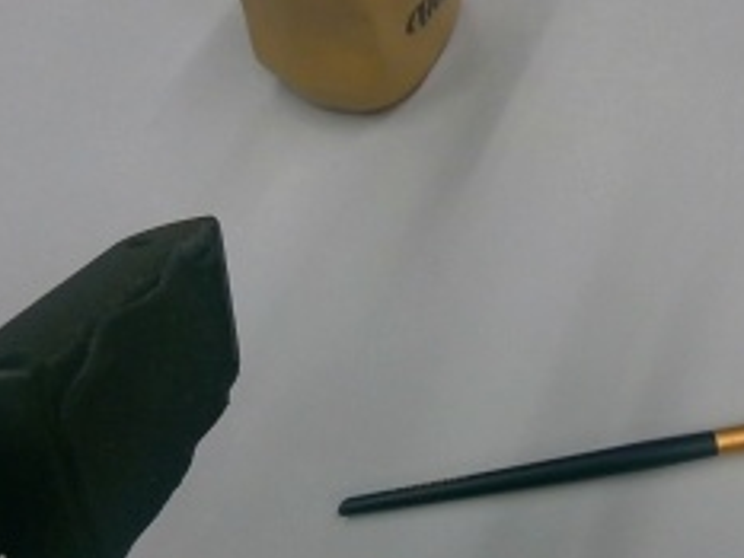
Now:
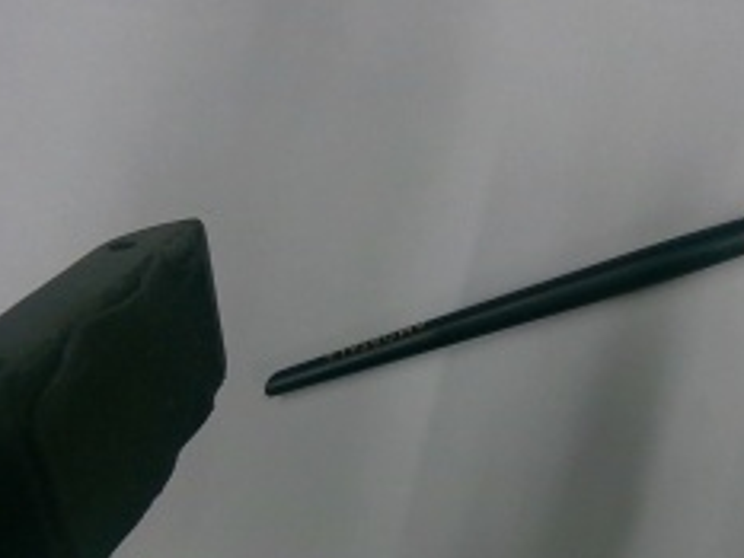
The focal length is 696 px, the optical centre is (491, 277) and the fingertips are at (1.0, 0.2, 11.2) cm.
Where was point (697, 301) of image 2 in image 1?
[672, 489]
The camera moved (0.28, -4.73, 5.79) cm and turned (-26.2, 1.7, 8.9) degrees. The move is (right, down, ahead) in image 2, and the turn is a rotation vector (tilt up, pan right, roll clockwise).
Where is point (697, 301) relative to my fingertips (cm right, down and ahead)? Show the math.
Same point in image 1: (672, 489)
Lens distortion: small
With the camera's turn undone = (672, 489) rotated by (26.2, -1.7, -8.9) degrees = (651, 136)
Disparity in y = 136 − 301 = -165 px
Pixels from centre = 136 − 277 = -141 px
Depth = (focal length × move down − pixels from centre × move ahead) ÷ disparity = (696 × (-4.73) − (-141) × 5.79) ÷ (-165) = (-3292.08 − (-816.39)) ÷ (-165) = -2475.69 ÷ (-165) = 15.0 cm
Right of the camera = (x − centre x) × depth ÷ focal length = (697 − 491) × 15.0 ÷ 696 = 4.4 cm
Down from the camera = (y − centre y) × depth ÷ focal length = (301 − 277) × 15.0 ÷ 696 = 0.5 cm
Offset = (right, down, depth) − fingertips = (4.4, 0.5, 15.0) − (1.0, 0.2, 11.2) = (3.4, 0.3, 3.8) cm
Between the fingers? no
